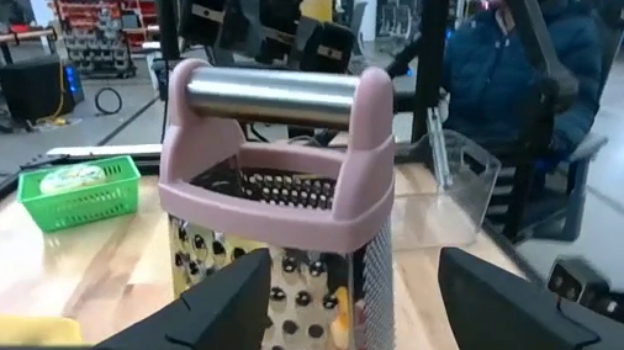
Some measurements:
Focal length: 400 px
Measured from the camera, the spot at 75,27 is 465.2 cm away.
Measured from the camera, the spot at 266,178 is 25.4 cm away.
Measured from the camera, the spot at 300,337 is 19.0 cm away.
